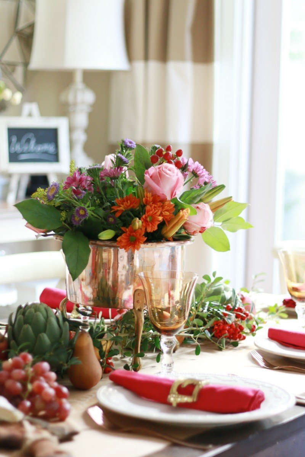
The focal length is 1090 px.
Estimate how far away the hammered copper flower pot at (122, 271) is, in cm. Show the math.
Opposite edges: (65, 271), (183, 270)
Actual span: about 19.7 cm
Span in pixels = sqrt((183 - 65)^2 + (271 - 270)^2) = 118 px
Distance = focal length * actual span / span in pixels = 1090 * 19.7 / 118 = 182.0 cm
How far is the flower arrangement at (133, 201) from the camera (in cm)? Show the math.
Opposite edges: (28, 223), (224, 186)
Actual span: about 33.3 cm
Span in pixels = sqrt((224 - 28)^2 + (223 - 186)^2) = 199 px
Distance = focal length * actual span / span in pixels = 1090 * 33.3 / 199 = 182.4 cm
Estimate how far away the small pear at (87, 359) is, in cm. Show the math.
Opposite edges: (79, 332), (96, 384)
Actual span: about 8.5 cm
Span in pixels = sqrt((96 - 79)^2 + (384 - 332)^2) = 55 px
Distance = focal length * actual span / span in pixels = 1090 * 8.5 / 55 = 168.5 cm
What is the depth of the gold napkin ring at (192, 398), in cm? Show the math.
Opposite edges: (169, 393), (206, 384)
Actual span: about 5.6 cm
Span in pixels = sqrt((206 - 169)^2 + (393 - 384)^2) = 38 px
Distance = focal length * actual span / span in pixels = 1090 * 5.6 / 38 = 160.6 cm
